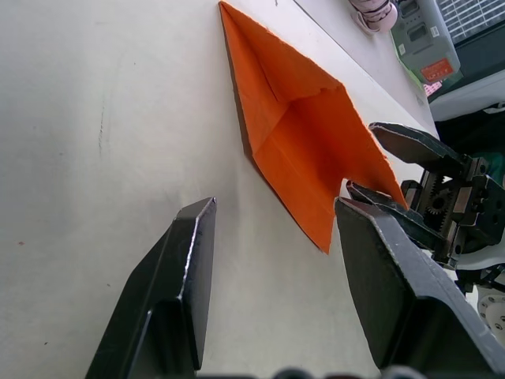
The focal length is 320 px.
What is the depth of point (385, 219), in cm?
7.6
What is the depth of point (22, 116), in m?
0.09
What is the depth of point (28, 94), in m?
0.10
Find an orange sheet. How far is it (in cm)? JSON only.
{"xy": [302, 118], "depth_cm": 18.9}
